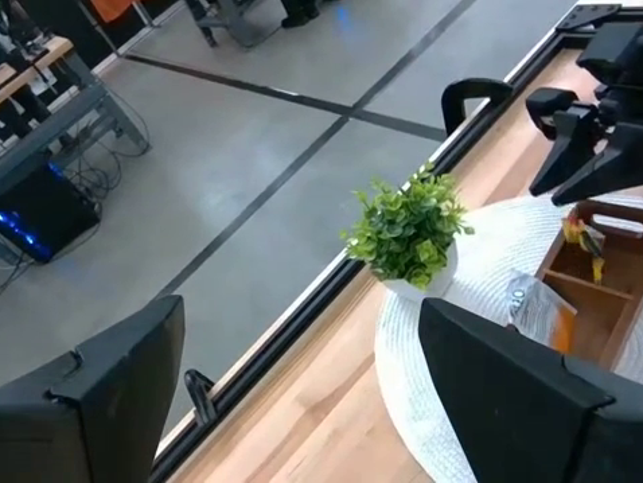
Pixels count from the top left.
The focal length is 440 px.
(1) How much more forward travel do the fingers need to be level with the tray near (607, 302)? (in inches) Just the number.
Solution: 9.8
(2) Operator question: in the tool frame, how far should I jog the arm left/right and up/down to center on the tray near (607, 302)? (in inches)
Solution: right: 11.4, down: 4.9
